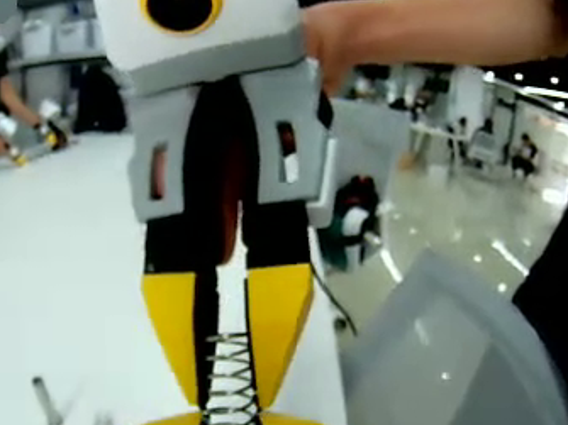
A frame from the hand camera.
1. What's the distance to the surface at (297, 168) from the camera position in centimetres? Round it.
13 centimetres
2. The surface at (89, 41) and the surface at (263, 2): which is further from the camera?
the surface at (89, 41)
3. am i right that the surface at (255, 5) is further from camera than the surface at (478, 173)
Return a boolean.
false
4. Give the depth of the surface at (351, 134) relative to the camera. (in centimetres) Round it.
136 centimetres
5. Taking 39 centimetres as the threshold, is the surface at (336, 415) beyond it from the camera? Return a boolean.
false
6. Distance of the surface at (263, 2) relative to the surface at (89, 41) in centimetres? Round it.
263 centimetres
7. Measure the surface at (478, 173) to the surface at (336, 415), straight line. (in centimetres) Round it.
585 centimetres
